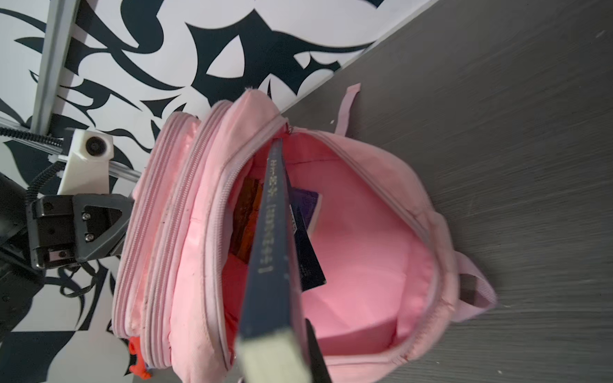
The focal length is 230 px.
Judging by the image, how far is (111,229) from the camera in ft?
0.722

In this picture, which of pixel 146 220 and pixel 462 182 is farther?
pixel 462 182

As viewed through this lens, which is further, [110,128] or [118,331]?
[110,128]

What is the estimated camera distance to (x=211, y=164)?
0.174 metres

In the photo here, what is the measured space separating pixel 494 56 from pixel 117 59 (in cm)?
66.9

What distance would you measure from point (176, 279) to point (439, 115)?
0.356 meters

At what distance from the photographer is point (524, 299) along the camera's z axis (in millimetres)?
225

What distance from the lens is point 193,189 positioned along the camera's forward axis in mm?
176

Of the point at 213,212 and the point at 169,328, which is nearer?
the point at 213,212

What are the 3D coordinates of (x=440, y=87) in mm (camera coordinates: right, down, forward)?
(182, -134, 344)

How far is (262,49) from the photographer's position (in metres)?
0.483

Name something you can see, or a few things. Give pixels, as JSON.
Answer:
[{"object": "dark purple-blue book", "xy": [308, 218]}]

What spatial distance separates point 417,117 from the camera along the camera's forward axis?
35.1 centimetres

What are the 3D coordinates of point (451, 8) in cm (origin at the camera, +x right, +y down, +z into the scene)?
(21.5, -25.8, 37.9)

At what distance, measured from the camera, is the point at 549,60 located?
0.279 meters

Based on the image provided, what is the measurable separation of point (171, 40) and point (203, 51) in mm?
61

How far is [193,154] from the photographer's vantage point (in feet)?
0.596

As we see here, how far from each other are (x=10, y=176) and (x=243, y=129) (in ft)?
2.841
